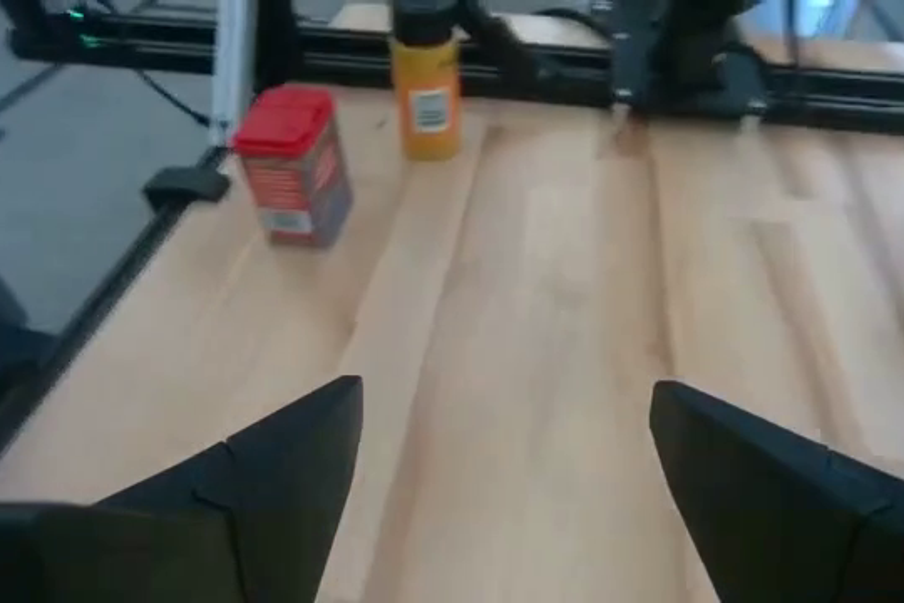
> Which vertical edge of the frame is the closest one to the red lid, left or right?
left
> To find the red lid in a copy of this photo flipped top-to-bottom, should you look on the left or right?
left
